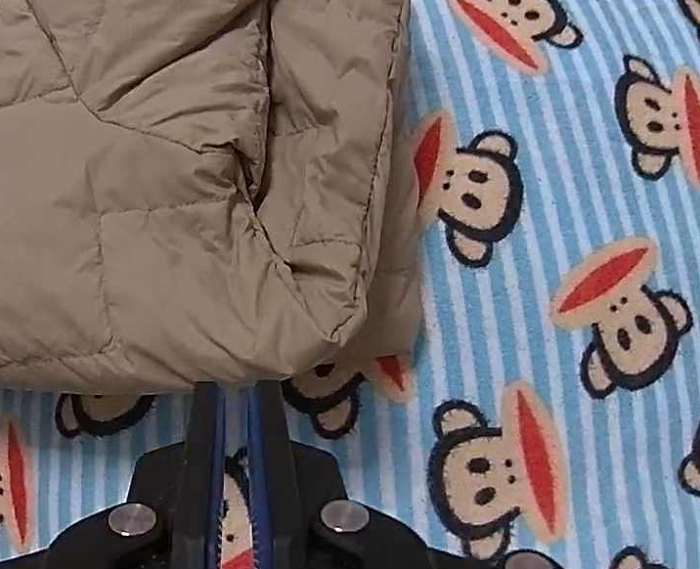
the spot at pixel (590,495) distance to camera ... 274mm
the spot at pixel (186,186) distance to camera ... 219mm
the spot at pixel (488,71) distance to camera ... 341mm
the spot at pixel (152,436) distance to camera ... 291mm
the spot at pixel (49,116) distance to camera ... 232mm
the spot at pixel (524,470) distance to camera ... 282mm
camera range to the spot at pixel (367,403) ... 292mm
